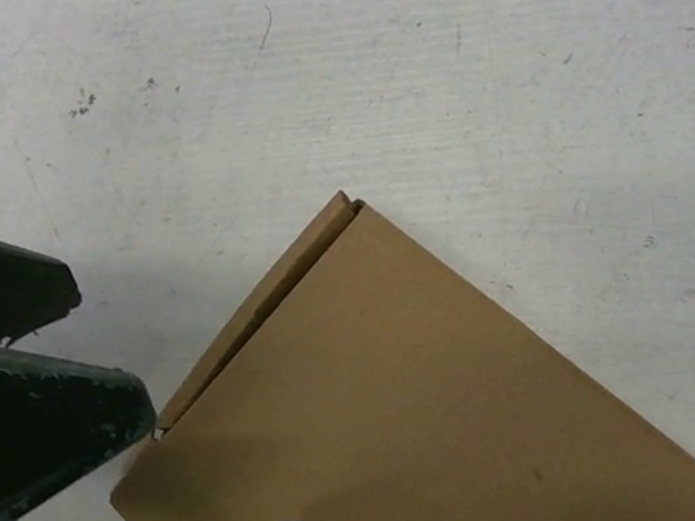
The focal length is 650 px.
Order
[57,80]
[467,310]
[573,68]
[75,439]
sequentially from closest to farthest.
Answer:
[75,439] < [467,310] < [573,68] < [57,80]

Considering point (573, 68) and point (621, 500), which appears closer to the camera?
point (621, 500)

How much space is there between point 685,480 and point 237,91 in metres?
0.176

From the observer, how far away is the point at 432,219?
0.636 ft

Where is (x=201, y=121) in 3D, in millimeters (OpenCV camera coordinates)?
(-49, -47, 224)

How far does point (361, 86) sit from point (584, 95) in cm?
6.9

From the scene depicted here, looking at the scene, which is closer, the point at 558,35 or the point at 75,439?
the point at 75,439

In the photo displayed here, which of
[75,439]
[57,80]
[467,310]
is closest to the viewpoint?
[75,439]

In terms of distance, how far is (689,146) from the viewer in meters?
0.182

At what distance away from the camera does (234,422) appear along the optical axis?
0.162 metres

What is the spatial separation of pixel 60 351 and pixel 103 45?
11.3 centimetres

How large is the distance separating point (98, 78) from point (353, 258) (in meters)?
0.134

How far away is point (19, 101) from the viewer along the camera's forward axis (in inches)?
9.68

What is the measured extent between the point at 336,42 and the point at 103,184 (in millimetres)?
92

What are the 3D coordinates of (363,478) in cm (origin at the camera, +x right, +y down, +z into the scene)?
(0.4, 5.1, 15.0)

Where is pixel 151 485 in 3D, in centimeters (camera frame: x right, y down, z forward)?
(-5.0, 5.8, 16.5)

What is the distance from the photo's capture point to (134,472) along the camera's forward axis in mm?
168

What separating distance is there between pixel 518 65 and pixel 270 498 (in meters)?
0.146

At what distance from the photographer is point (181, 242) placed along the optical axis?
212 mm

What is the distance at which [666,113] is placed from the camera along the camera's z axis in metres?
0.186

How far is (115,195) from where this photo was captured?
223 mm

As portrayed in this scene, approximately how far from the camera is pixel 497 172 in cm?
19.3

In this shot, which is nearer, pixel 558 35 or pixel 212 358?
pixel 212 358
